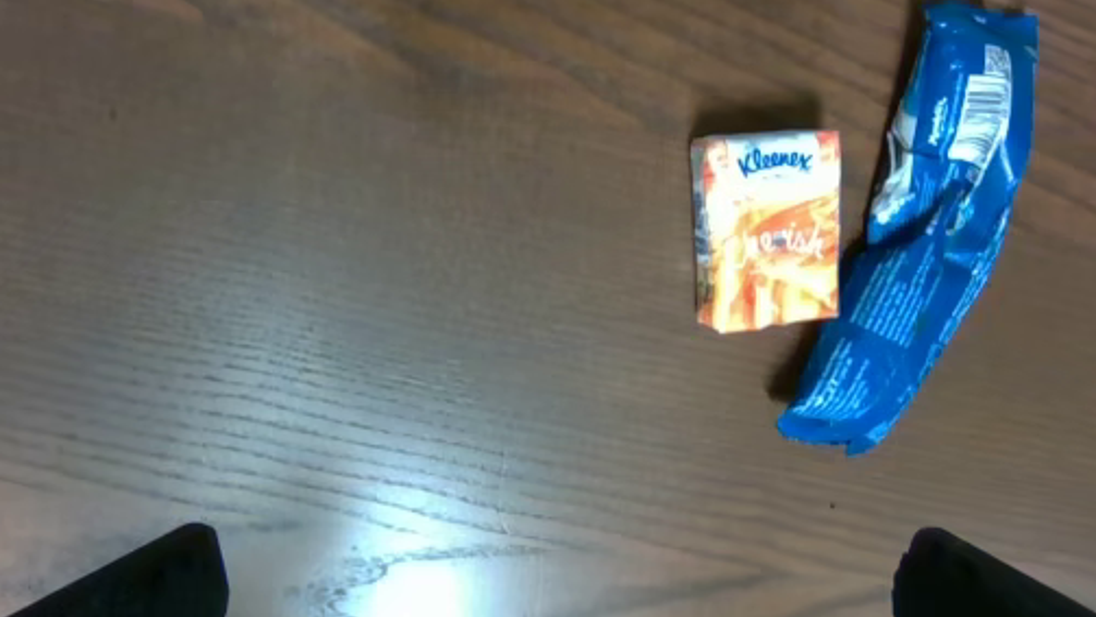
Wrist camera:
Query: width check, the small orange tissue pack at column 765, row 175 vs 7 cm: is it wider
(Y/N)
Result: N
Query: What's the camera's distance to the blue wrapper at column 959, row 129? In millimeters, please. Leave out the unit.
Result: 273
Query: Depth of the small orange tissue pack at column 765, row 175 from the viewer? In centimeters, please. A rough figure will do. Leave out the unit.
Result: 26
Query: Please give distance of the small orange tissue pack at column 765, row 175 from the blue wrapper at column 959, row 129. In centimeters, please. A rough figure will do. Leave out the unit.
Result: 8
